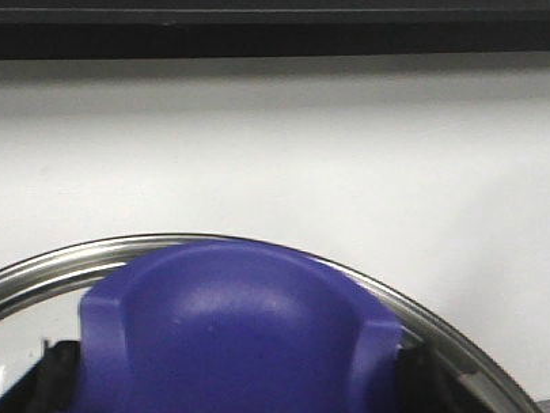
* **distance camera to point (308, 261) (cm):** 12.4
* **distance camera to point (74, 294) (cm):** 17.4
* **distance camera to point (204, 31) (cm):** 30.5
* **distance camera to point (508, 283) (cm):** 50.1
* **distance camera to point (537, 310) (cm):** 52.1
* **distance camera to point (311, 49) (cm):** 32.9
